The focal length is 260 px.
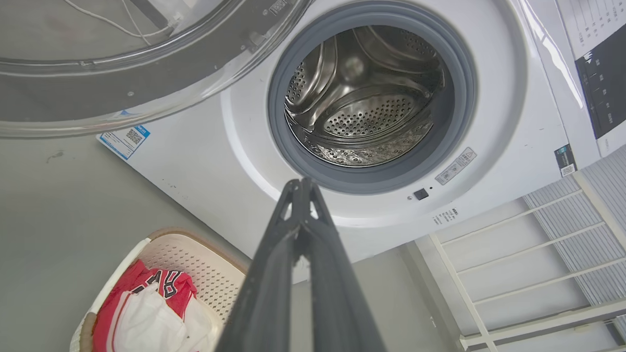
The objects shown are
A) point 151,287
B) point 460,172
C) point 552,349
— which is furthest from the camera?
point 552,349

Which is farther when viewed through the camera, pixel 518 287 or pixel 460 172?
pixel 518 287

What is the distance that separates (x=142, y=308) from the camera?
376 millimetres

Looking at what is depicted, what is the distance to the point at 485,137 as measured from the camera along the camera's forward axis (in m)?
0.432

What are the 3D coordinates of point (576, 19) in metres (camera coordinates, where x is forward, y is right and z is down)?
(0.322, 0.355, -0.211)

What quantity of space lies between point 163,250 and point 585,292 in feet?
5.785

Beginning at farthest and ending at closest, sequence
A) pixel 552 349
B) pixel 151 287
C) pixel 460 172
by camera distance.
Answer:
pixel 552 349, pixel 460 172, pixel 151 287

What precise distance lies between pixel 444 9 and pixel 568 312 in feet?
5.327

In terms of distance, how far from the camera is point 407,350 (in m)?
1.145

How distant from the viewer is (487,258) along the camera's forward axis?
5.071 ft

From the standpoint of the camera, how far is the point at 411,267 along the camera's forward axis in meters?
1.710

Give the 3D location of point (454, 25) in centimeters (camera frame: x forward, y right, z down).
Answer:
(34.7, 19.6, -20.9)

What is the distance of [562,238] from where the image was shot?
4.048 ft

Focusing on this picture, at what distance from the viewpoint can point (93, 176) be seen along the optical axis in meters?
0.499

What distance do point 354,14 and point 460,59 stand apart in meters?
0.168

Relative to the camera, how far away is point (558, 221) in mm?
1286

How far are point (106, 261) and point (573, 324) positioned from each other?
1.881 m

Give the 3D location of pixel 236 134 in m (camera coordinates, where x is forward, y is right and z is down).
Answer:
(0.485, -0.148, -0.080)

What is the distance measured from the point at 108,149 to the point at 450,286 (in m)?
1.914

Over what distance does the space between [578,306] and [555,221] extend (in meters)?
0.409

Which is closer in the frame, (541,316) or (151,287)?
(151,287)

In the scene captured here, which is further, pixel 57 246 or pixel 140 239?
pixel 140 239

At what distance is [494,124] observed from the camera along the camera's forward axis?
1.366 feet
